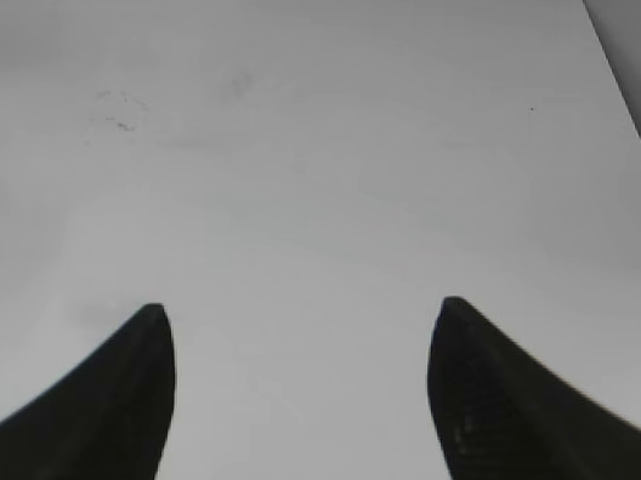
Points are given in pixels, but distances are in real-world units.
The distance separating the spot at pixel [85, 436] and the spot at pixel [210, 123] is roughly 392 mm.
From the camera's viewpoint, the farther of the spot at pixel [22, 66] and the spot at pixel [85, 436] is the spot at pixel [22, 66].
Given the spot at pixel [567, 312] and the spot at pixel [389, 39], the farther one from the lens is the spot at pixel [389, 39].
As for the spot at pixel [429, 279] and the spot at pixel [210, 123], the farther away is the spot at pixel [210, 123].
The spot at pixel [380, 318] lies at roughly 365 mm from the camera.
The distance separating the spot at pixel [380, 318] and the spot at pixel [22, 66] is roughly 341 mm.
